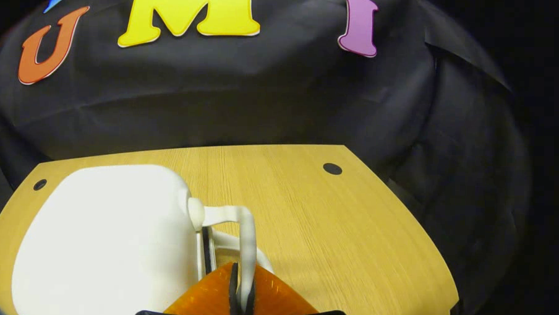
Q1. I wonder if the wooden table at pixel (346, 237) is further away from the camera than pixel (229, 66). Return a boolean.
A1. false

Q2. Do you think pixel (246, 291) or pixel (301, 213) is closer to the camera?
A2. pixel (246, 291)

Q3. Work out how far pixel (143, 50) is from the camera's viewpoint. In centimeters, please. Just the number.
A3. 29.6

Q4. Pixel (292, 107) — depth? In centimeters, please. Just the number.
A4. 49.6

Q5. Give me the range from the camera to pixel (378, 255). In centimeters, please. Just the number.
A5. 27.1

Q6. Estimate how far from the lens pixel (108, 143) is. In centimeters, please. Just the number.
A6. 36.6

Q7. Quick check: how far is pixel (292, 107) from the wooden table at pixel (346, 237)? In centimeters, please. Just the number.
A7. 36.5

